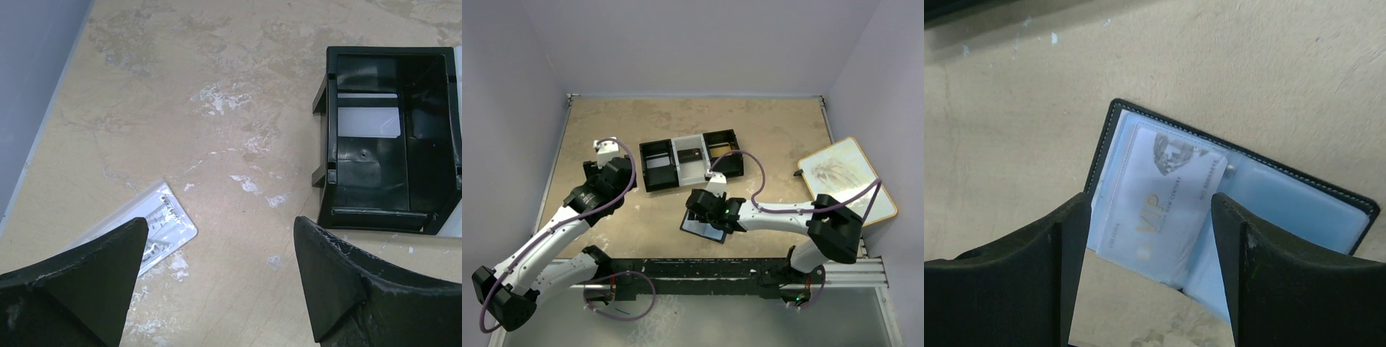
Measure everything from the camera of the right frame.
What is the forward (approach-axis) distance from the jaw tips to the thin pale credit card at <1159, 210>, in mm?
16 millimetres
